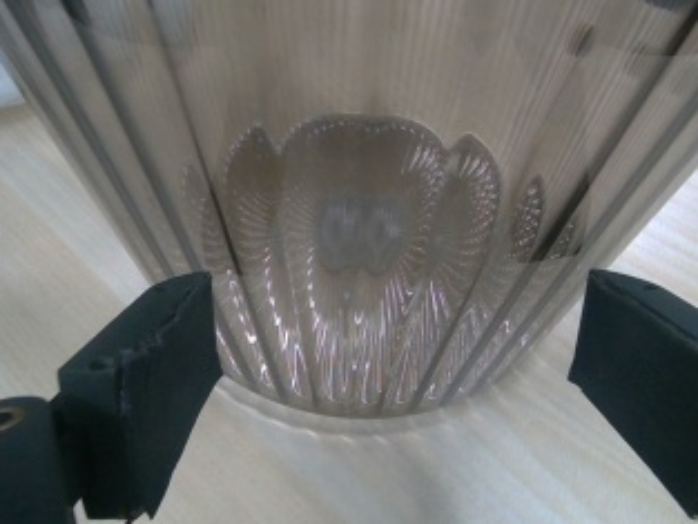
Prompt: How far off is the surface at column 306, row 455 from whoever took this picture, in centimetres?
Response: 15.7 centimetres

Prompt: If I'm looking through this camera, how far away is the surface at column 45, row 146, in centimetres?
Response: 24.4 centimetres

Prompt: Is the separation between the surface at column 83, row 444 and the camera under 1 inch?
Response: no

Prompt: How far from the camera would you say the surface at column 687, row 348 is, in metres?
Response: 0.069 metres

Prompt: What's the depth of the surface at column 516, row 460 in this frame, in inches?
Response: 6.2 inches

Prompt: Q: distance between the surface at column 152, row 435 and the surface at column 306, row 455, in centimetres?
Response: 10.1 centimetres

